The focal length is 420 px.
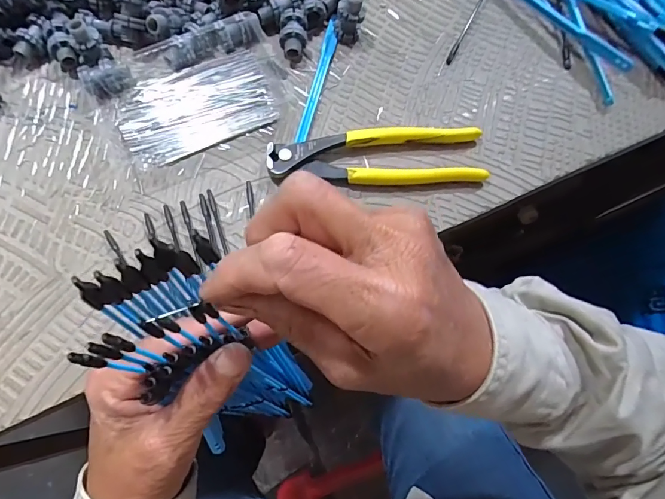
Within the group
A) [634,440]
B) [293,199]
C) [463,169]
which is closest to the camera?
[293,199]

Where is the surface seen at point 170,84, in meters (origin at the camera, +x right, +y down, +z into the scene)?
(-0.138, -0.140, 0.348)

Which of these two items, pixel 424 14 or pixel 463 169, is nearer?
pixel 463 169

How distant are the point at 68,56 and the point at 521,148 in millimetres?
378

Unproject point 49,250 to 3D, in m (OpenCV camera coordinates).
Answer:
(-0.212, 0.001, 0.304)

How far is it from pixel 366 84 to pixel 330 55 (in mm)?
41

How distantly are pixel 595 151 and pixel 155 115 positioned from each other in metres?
0.35

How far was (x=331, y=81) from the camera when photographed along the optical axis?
355 millimetres

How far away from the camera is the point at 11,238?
0.31m

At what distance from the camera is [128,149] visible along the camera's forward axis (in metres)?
0.33

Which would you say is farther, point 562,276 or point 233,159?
point 562,276

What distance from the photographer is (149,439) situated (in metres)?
0.18

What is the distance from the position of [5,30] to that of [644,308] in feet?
2.55

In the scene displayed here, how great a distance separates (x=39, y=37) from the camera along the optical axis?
0.34 m

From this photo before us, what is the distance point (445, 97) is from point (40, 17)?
0.35 m

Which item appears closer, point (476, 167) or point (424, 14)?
point (476, 167)

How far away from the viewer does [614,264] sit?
0.71 m

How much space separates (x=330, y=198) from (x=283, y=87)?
0.25m

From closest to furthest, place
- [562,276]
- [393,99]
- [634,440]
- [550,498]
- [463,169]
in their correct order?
[634,440], [463,169], [393,99], [550,498], [562,276]

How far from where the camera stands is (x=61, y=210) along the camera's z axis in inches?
12.39

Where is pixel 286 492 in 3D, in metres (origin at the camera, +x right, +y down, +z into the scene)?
(-0.097, 0.508, 0.866)

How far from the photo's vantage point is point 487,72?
0.36m

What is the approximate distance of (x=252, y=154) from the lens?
1.089 feet
